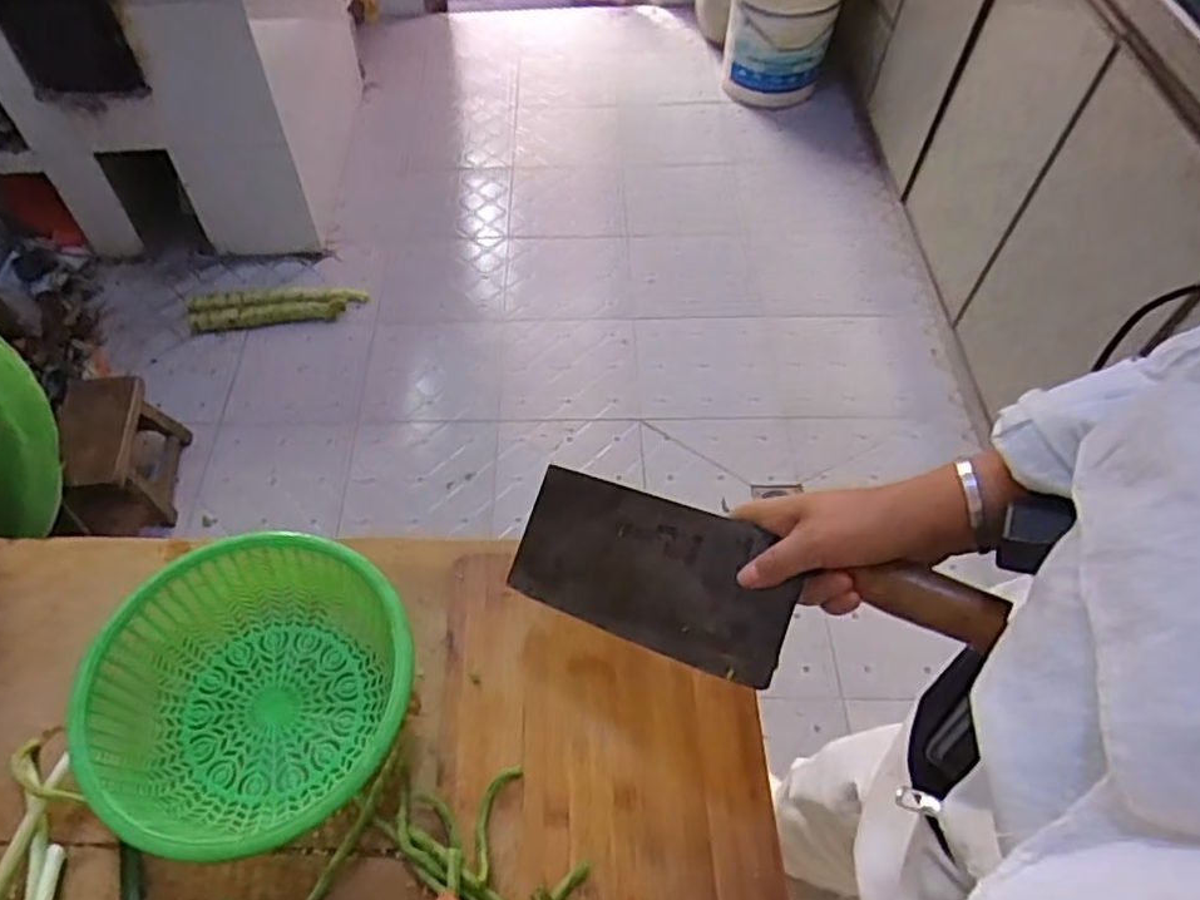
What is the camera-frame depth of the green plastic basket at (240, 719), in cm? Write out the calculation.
Edges: (68, 697), (412, 697)
True size across the line of sight ≈ 25.2 cm
Size in the image = 412 − 68 = 344 px
Focal length ≈ 780 px
Distance from the camera = focal length × true size ÷ size in the image = 780 × 25.2 ÷ 344 = 57.1 cm
